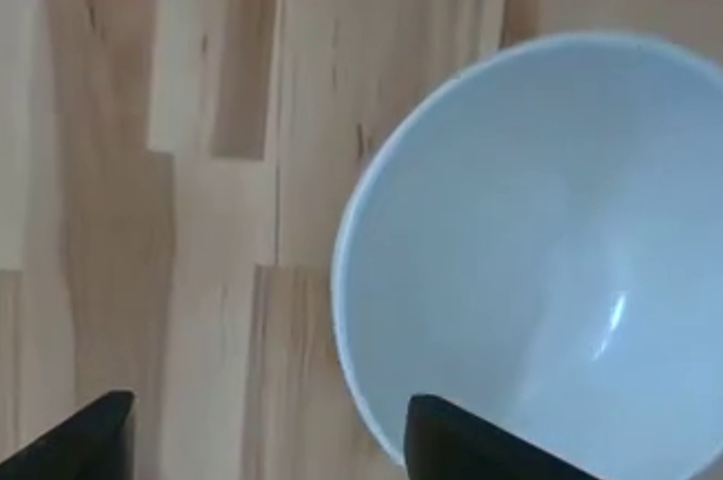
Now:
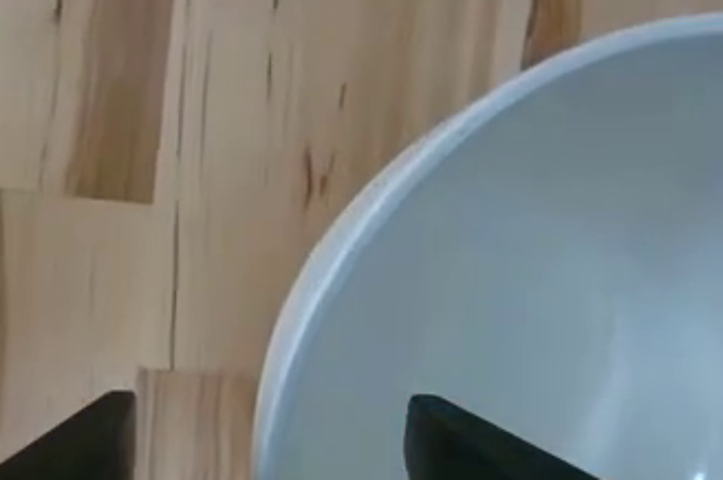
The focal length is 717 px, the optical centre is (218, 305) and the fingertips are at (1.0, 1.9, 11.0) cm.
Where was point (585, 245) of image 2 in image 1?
[538, 171]
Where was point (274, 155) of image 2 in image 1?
[338, 126]
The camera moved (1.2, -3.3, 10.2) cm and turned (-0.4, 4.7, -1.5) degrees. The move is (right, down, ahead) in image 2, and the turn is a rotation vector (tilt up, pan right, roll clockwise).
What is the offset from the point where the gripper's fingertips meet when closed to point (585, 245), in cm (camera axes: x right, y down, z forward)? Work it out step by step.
Match in image 1: (538, 171)
Lens distortion: small
Corrected for the turn = (538, 171) rotated by (0.4, -4.7, 1.5) degrees = (473, 178)
Disparity in x = 473 - 585 = -112 px
Pixels from centre = 473 - 218 = 255 px
Depth = (focal length · move right - pixels from centre · move ahead) / disparity = (717 · 1.2 - 255 · 10.2) / (-112) = (860.4 - 2601) / (-112) = -1740.6 / (-112) = 15.5 cm
Right of the camera = (x - centre x) · depth / focal length = (585 - 218) · 15.5 / 717 = 7.9 cm
Down from the camera = (y - centre y) · depth / focal length = (245 - 305) · 15.5 / 717 = -1.3 cm
From the fingertips = (right, down, depth) - fingertips = (7.9, -1.3, 15.5) - (1.0, 1.9, 11.0) = (6.9, -3.2, 4.5) cm
If I closed now, would that point be between the fingertips? no
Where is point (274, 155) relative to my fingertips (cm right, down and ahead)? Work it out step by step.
Match in image 1: (338, 126)
Lens distortion: small, but the point shifts too little to triangulate reliably
Estimated depth ≈ 17.1 cm
Right of the camera = (x - centre x) · depth / focal length = (274 - 218) · 17.1 / 717 = 1.3 cm
Down from the camera = (y - centre y) · depth / focal length = (155 - 305) · 17.1 / 717 = -3.6 cm
From the fingertips = (right, down, depth) - fingertips = (1.3, -3.6, 17.1) - (1.0, 1.9, 11.0) = (0.3, -5.5, 6.1) cm
If I closed now, would that point be between the fingertips? no
